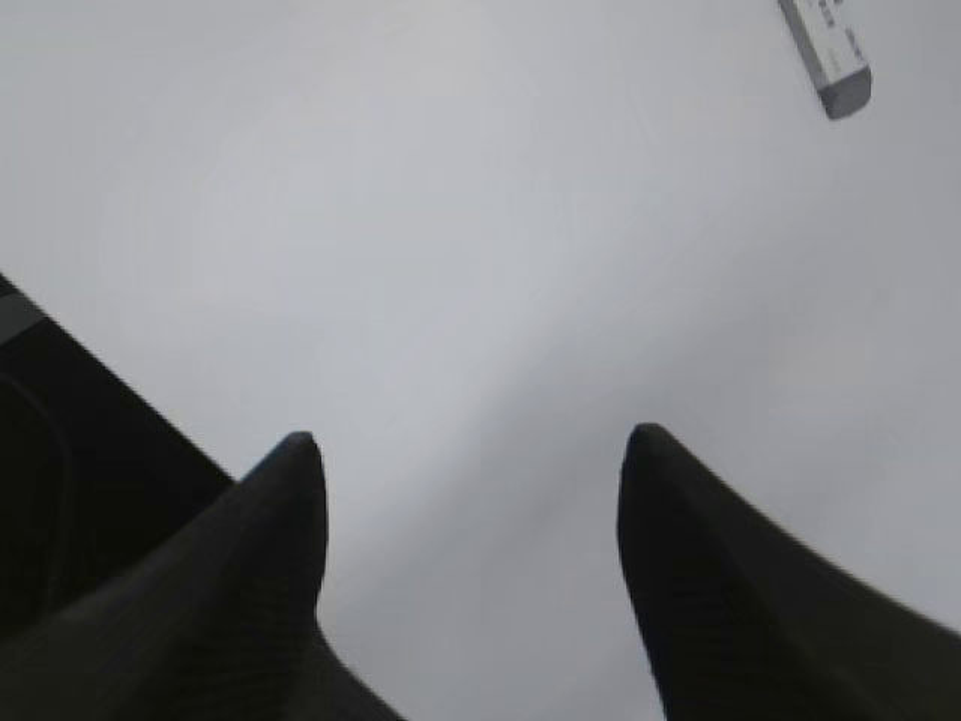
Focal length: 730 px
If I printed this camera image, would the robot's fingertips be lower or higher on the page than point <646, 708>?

In the camera image, the robot's fingertips appear higher than point <646, 708>.

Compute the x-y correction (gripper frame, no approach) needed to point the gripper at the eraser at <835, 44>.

In the tool frame, pointing the fingers straight at the eraser at <835, 44> calls for a shift of 5.0 inches right and 2.3 inches up.

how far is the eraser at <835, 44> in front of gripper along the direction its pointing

For the fingertips to be even with the eraser at <835, 44>, the arm must advance 6.7 inches.

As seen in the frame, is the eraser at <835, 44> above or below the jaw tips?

In the frame, the eraser at <835, 44> is above the jaw tips.

